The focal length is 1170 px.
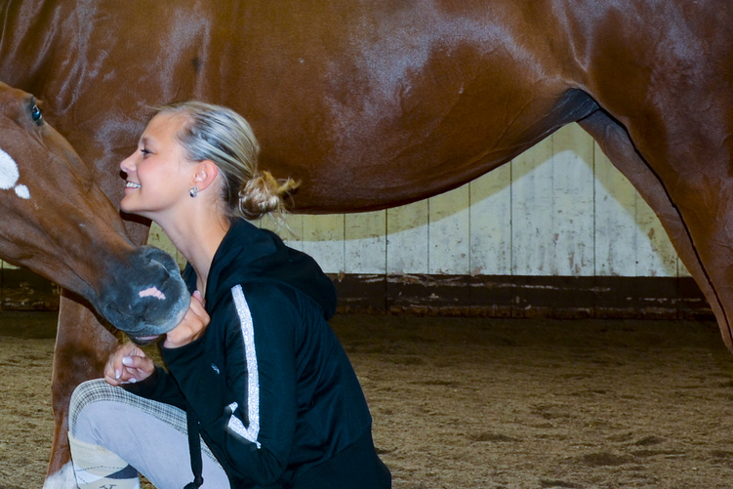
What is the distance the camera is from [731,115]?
2502 millimetres

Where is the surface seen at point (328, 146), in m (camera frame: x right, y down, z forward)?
(-0.08, -0.21, 2.49)

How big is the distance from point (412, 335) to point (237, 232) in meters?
4.70

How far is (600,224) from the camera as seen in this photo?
7243mm

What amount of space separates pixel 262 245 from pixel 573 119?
117cm

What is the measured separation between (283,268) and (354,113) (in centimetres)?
73

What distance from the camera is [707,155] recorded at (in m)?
2.51

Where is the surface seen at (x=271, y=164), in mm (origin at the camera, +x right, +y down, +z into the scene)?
(-203, -172, 2501)

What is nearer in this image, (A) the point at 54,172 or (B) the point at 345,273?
(A) the point at 54,172

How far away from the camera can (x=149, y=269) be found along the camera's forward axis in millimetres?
1790

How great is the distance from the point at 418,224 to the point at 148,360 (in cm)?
523

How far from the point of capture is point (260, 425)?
175cm

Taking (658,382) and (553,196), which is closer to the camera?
(658,382)

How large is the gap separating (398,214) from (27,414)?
3.33m

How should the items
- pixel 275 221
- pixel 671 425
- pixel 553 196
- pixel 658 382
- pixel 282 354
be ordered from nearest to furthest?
pixel 282 354, pixel 275 221, pixel 671 425, pixel 658 382, pixel 553 196

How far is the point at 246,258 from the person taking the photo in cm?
181

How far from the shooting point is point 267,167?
251 cm

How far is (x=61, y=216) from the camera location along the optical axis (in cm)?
184

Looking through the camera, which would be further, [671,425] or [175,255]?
[175,255]

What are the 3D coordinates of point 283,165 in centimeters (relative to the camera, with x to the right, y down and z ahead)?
(-18, -17, 250)

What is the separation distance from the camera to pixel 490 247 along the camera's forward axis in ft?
23.8

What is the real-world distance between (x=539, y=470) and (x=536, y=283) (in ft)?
12.4

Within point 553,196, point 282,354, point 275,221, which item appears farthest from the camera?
point 553,196
